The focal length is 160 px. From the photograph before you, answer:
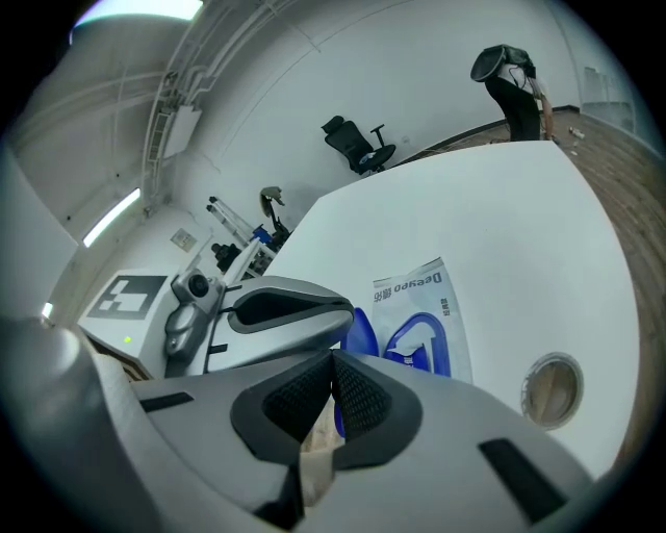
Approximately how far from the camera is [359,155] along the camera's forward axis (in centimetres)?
180.6

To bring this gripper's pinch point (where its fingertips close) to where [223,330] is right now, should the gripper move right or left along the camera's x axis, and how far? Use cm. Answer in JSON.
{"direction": "left", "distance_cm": 7.2}

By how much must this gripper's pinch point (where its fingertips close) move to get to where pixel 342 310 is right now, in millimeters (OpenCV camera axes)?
(14, -25, 6)

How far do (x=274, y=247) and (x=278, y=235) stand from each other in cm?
20.3

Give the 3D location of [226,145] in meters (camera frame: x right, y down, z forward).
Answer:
(-1.796, -2.135, 1.897)

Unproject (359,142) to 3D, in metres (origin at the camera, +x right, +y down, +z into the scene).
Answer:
(0.354, -1.765, 1.755)

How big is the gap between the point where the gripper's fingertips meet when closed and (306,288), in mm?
48

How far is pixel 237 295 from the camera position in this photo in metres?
0.12

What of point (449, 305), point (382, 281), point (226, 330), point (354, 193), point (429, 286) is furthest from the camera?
point (354, 193)

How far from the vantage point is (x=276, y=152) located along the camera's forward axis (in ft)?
6.70

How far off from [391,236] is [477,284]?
17.5 cm

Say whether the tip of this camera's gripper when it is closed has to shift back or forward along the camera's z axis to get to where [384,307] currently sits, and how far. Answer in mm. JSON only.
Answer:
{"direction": "forward", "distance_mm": 101}

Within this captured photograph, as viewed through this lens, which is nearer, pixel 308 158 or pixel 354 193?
pixel 354 193

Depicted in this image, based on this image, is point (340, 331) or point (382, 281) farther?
point (382, 281)

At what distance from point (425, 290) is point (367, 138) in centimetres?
254.6

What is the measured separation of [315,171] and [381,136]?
3.661 ft

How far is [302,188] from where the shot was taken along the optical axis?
2.51 meters

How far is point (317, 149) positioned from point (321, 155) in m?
0.10

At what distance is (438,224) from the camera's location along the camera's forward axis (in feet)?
0.77

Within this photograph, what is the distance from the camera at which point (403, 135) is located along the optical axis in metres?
1.70

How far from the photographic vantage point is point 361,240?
344mm

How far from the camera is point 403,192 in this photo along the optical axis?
0.35 m

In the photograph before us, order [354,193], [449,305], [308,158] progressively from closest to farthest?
[449,305], [354,193], [308,158]

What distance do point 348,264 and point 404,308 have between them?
166 millimetres

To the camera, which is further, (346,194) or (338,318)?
(346,194)

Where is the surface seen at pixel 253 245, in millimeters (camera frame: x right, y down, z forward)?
(-805, -273, 1468)

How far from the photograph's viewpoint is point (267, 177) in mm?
2366
